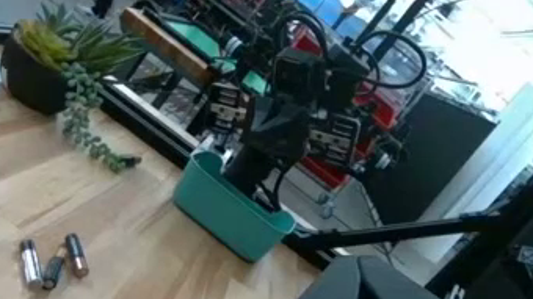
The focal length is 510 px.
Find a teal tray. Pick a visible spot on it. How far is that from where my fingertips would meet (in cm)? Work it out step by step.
Where the fingertips would meet: pixel (362, 281), depth ≈ 11.0 cm
Teal tray: pixel (251, 229), depth ≈ 61.7 cm
Forward = object depth − fingertip depth = 61.7 − 11.0 = 50.7 cm
Right of the fingertips ≈ -8.7 cm
Down from the fingertips ≈ 2.5 cm
Distance = √(forward² + right² + down²) = √(50.7² + (-8.7)² + 2.5²) = 51.5 cm
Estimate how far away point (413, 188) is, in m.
4.385
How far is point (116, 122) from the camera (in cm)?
71.9
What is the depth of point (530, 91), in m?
3.716
